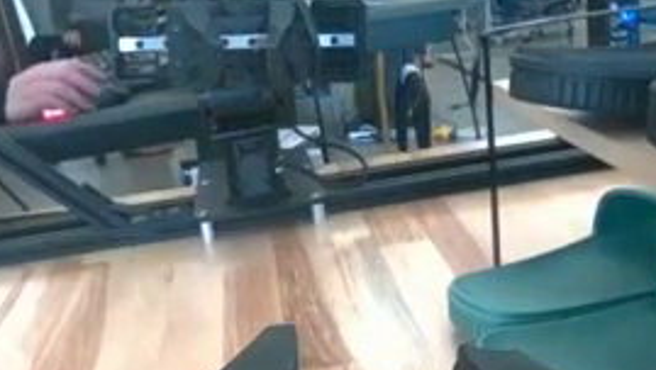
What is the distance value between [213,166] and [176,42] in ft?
0.925

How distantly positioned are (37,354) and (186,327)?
0.354ft

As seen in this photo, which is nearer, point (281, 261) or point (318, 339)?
point (318, 339)

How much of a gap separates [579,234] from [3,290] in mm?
491

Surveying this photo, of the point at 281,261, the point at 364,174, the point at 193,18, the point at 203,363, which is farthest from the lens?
the point at 364,174

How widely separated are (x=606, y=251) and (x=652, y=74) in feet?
0.671

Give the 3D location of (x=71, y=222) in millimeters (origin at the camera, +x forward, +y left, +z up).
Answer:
(783, 257, -38)

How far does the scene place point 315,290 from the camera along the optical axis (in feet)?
1.967

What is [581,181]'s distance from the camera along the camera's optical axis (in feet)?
2.523

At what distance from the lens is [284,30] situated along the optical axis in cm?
58.4

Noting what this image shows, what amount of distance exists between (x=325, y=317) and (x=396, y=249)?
0.417ft

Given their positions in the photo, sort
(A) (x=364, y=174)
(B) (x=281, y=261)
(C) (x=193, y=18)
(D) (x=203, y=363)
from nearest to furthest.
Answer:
1. (D) (x=203, y=363)
2. (C) (x=193, y=18)
3. (B) (x=281, y=261)
4. (A) (x=364, y=174)

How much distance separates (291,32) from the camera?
0.596 metres

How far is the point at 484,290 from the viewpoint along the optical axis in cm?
49.6

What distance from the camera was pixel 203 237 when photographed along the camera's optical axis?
0.749 m

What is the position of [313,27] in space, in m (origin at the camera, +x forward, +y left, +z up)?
(0.599, 0.012, 0.117)

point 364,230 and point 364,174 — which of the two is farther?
point 364,174

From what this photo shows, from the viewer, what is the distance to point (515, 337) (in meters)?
0.442

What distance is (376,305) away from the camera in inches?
22.19

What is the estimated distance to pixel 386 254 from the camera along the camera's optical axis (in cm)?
65.3

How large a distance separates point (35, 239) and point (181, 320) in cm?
25.2

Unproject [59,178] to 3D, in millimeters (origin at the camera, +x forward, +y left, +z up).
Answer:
(742, 255, 5)

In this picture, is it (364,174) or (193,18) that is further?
(364,174)
